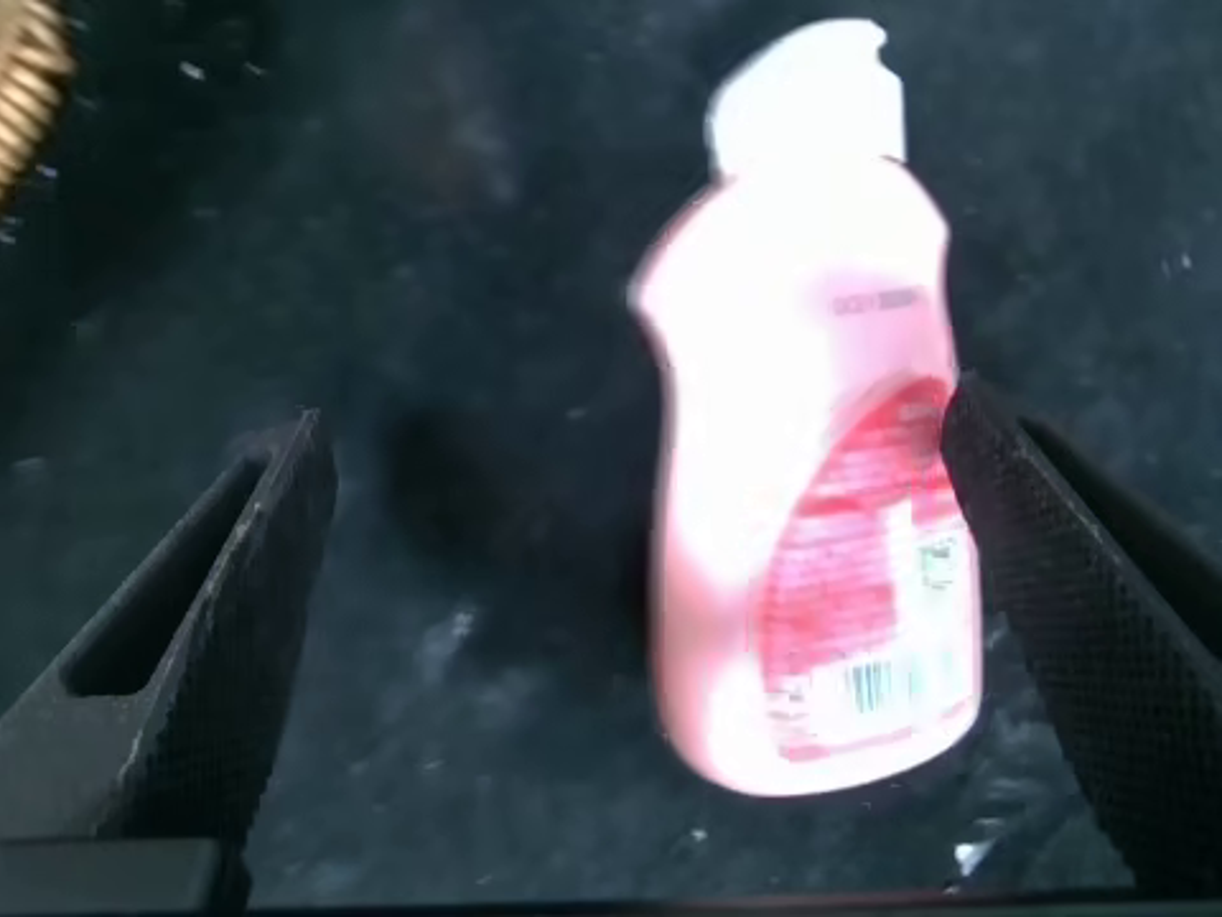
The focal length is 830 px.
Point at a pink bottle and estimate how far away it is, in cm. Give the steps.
Location: (815, 551)
Opposite edges: (667, 416), (944, 399)
Size in the image = sqrt((944 - 667)^2 + (416 - 399)^2) = 278 px
Physical size ≈ 4.1 cm
Distance = focal length * physical size / size in the image = 830 * 4.1 / 278 = 12.2 cm
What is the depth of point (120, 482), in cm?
14.5
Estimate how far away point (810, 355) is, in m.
0.117
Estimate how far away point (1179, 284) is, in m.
0.150
